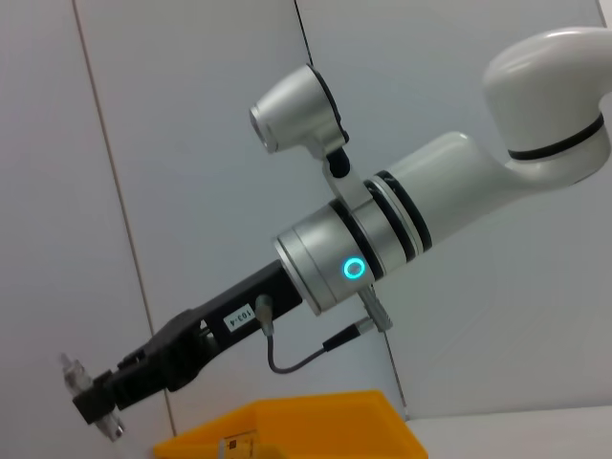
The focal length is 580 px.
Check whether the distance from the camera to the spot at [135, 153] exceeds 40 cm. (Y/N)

Y

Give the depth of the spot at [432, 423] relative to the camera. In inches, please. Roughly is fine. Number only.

33

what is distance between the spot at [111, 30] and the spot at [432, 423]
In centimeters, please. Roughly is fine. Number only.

67

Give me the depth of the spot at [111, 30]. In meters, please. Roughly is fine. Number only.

0.67

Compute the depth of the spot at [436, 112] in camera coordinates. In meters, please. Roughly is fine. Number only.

0.83

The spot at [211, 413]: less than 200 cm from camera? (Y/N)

Y

